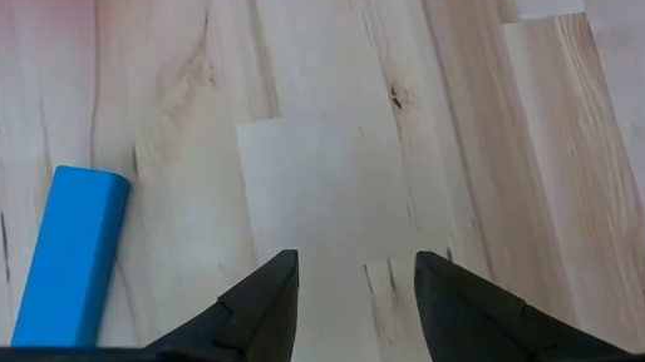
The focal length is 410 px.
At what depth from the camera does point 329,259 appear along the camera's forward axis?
0.172 metres

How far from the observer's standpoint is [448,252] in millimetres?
176

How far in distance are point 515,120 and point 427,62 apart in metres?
0.049

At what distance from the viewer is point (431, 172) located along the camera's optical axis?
0.182 m

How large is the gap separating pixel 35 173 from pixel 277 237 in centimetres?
10.7

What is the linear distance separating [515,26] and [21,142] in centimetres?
23.0

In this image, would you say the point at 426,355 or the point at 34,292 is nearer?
the point at 34,292

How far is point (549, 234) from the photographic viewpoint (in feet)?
0.591

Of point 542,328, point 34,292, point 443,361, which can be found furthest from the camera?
point 34,292

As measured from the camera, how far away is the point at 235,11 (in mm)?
189

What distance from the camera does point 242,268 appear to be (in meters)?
0.170

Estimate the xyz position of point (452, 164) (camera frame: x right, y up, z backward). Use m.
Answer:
(0.058, 0.007, -0.183)

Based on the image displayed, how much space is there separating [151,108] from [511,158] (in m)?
0.163

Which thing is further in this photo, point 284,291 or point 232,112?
point 232,112

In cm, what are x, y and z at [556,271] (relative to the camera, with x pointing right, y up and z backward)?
(10.3, -4.0, -17.7)

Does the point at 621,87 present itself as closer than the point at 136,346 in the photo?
No

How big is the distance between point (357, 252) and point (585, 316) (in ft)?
0.342

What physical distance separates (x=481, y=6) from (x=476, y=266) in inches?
4.85

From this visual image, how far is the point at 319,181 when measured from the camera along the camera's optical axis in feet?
0.584

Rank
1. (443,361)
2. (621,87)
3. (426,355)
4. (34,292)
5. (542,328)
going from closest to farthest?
(542,328) → (443,361) → (34,292) → (426,355) → (621,87)

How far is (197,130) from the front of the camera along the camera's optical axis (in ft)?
0.586

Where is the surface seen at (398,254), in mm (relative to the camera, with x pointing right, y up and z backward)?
(33, -32, -174)

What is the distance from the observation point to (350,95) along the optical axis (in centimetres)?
18.6
